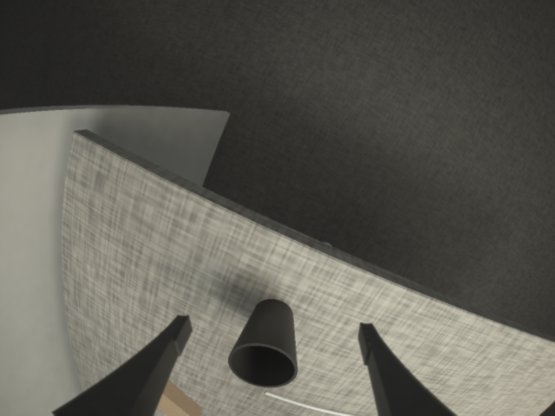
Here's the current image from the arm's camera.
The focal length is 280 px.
Q1. how far away is the cup near (265,360) from the camera in this shot
Use mm. Just the number.
A1. 278

Q2. What's the distance from my viewpoint to the box near (178,402)? Use mm. Just the number.
A2. 376

Q3. In terms of distance to the camera, which is greater: the surface at (513,404) or the surface at (421,19)?
A3. surface at (421,19)

Q4. Tell me the distance from the viewpoint to the surface at (352,124). Use mm. Just the number.
A4. 1045

Q5. I'd like the distance from the camera to the surface at (288,247). Use mm. Just the number.
A5. 289

Q6. Where along the depth axis is the surface at (120,321), counting from the camera? Use mm. Just the number.
A6. 366

Q7. Does the camera see the surface at (103,68) at a greater distance than the surface at (433,357)? Return a boolean.
A7. true

